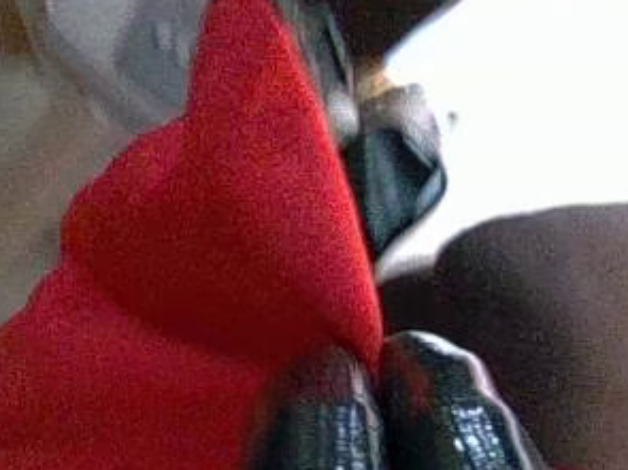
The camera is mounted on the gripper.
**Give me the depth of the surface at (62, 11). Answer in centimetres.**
70.4

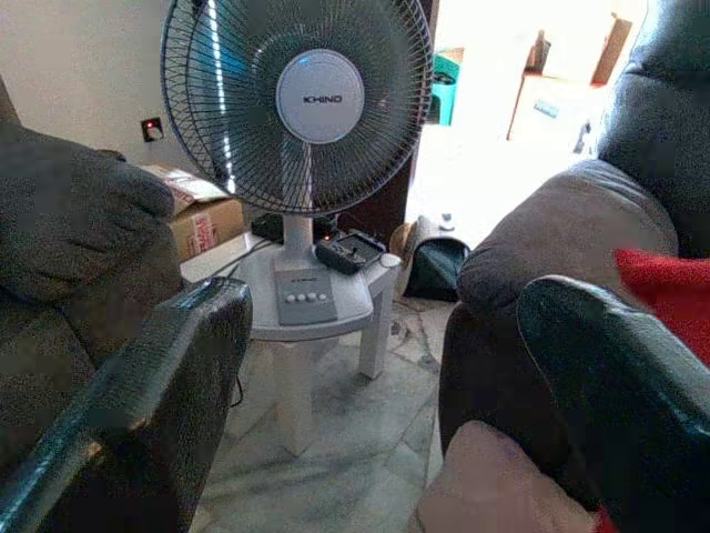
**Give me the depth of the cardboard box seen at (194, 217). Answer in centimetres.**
97.2

